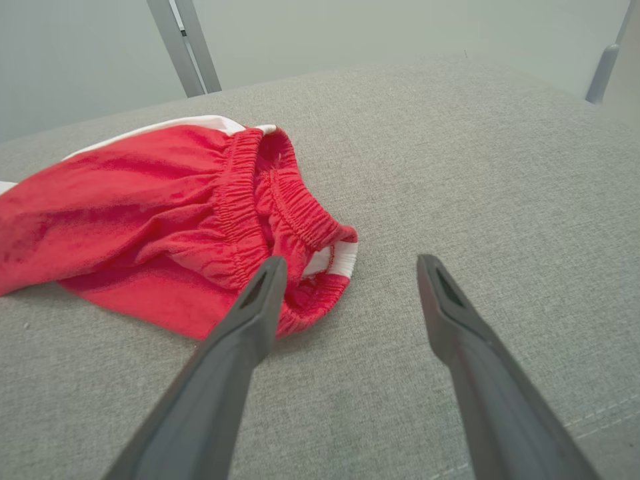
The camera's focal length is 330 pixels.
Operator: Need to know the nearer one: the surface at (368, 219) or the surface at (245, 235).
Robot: surface at (245, 235)
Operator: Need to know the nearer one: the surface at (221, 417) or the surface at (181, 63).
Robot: surface at (221, 417)
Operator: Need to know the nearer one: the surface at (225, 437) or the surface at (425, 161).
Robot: surface at (225, 437)
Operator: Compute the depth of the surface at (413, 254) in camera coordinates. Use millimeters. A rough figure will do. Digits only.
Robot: 199
